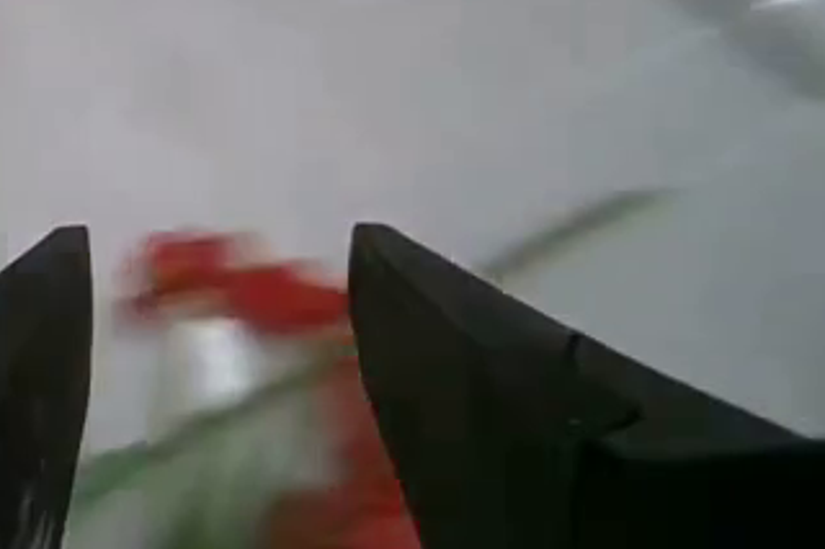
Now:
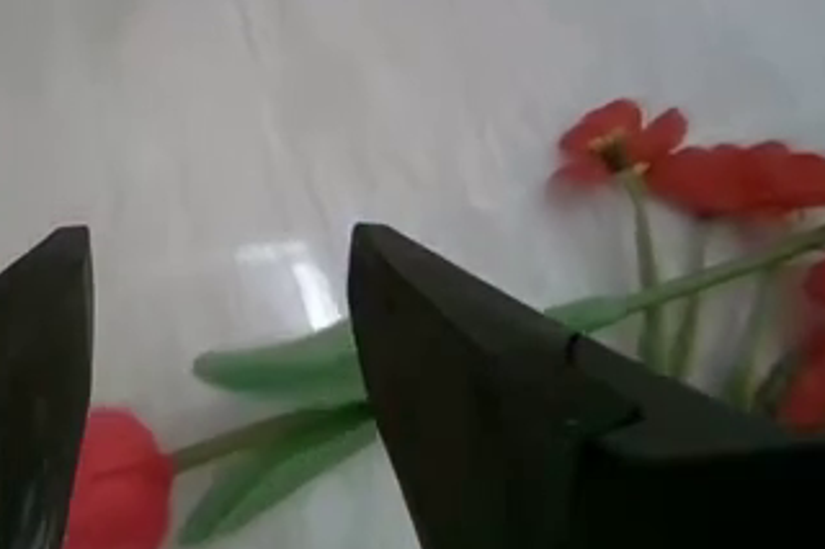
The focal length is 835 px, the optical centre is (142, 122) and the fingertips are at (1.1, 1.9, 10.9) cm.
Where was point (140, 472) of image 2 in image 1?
out of view
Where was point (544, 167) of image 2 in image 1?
[109, 296]
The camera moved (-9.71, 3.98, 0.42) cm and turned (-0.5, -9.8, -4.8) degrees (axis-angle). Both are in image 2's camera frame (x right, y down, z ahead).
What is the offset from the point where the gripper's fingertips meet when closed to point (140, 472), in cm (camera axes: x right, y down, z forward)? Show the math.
Match in image 1: out of view, so can't triangulate
Estimated depth ≈ 17.7 cm
Right of the camera = (x − centre x) × depth ÷ focal length = (140 − 142) × 17.7 ÷ 835 = 0.0 cm
Down from the camera = (y − centre y) × depth ÷ focal length = (472 − 122) × 17.7 ÷ 835 = 7.4 cm
From the fingertips = (right, down, depth) − fingertips = (0.0, 7.4, 17.7) − (1.1, 1.9, 10.9) = (-1.1, 5.5, 6.8) cm
Would the fingertips close on that exact spot? no
